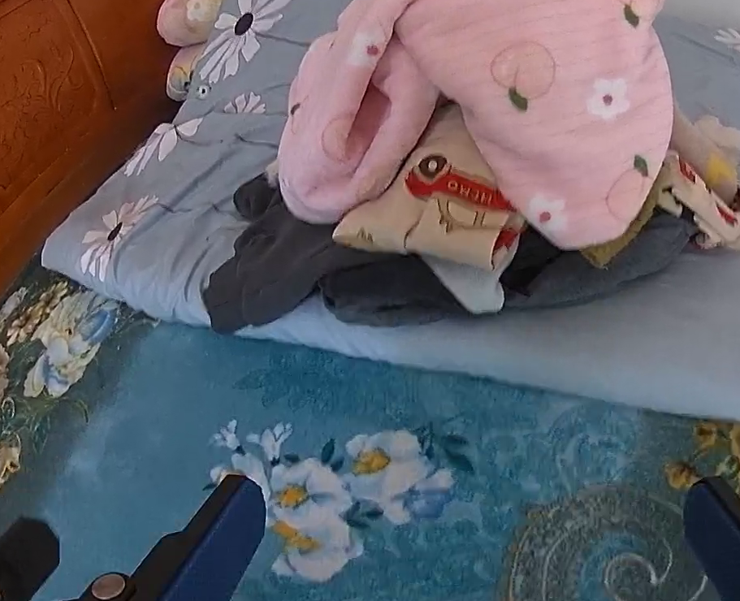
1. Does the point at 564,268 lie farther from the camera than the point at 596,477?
Yes.
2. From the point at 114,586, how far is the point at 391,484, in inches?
Roughly 12.9 in.
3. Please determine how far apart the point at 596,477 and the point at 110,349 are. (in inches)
23.4 in or so.
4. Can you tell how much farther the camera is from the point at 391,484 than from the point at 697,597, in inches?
I'd say 5.5 in.
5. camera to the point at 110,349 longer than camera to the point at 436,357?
Yes.
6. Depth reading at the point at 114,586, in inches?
2.9 in from the camera.
